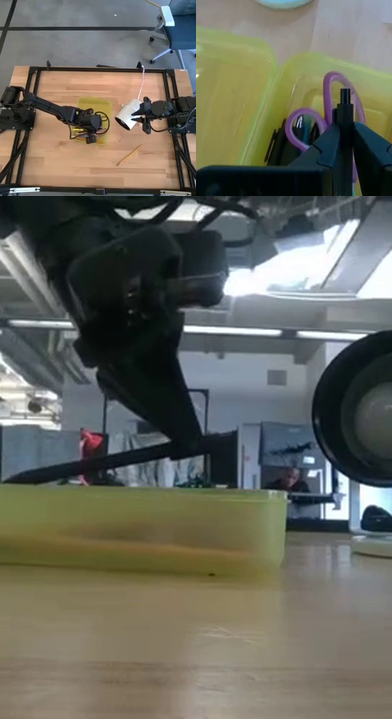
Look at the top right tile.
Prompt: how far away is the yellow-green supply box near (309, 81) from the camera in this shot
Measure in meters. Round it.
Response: 0.19 meters

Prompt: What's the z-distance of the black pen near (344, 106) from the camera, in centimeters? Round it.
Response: 10 centimeters

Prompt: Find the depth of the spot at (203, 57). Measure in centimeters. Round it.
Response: 21 centimeters

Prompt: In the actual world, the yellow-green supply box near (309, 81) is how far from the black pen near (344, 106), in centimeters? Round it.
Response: 9 centimeters

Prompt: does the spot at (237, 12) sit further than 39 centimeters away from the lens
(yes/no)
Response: no

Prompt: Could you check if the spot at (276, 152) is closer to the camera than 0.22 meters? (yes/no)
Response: yes

